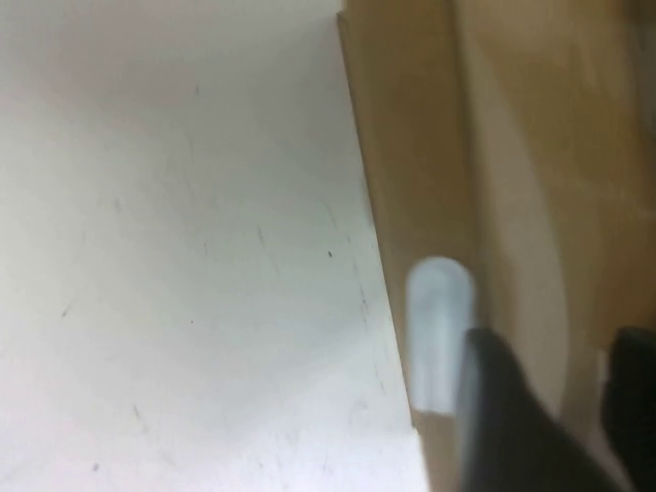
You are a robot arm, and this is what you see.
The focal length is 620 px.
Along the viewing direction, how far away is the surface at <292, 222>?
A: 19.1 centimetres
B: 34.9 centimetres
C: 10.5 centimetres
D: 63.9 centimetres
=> B
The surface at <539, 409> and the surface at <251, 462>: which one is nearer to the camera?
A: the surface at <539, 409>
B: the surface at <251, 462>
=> A
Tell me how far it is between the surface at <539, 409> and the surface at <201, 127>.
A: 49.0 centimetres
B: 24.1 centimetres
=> B
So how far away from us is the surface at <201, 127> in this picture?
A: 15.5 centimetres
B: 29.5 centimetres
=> B
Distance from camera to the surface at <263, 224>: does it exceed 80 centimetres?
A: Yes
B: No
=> B
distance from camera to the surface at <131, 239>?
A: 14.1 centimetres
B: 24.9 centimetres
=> B
